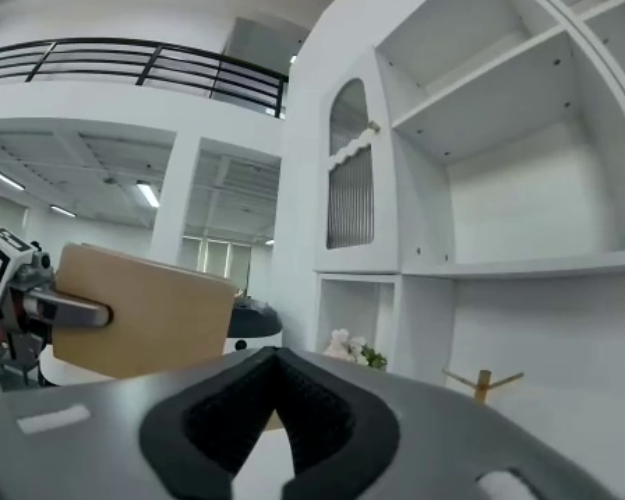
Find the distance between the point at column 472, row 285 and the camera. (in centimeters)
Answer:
46.8 centimeters.
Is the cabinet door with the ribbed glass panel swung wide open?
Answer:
No, the door with the ribbed glass looks shut.
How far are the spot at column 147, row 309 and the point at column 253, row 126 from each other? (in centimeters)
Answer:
195.2 centimeters.
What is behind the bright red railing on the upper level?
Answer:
The railing on the upper level is black, not bright red, and a pale wall is behind it.
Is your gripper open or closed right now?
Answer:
The black fingers at the bottom of the view look closed or nearly so, with their tips together.
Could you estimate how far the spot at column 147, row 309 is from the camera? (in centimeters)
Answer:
18.4 centimeters.
